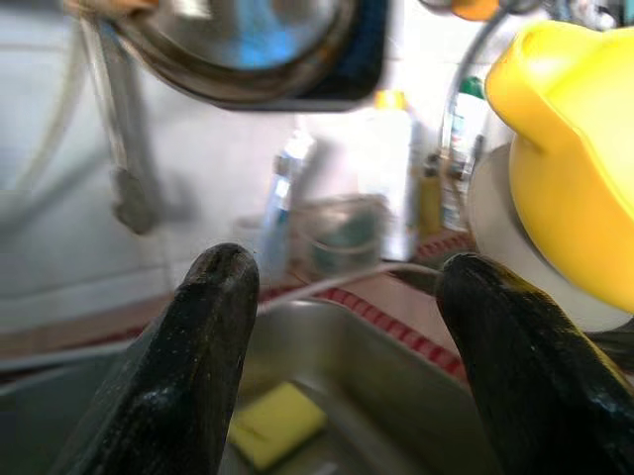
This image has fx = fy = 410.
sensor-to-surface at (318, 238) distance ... 46.7 centimeters
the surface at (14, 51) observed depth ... 35.5 centimeters
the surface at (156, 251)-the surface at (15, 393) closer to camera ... the surface at (15, 393)
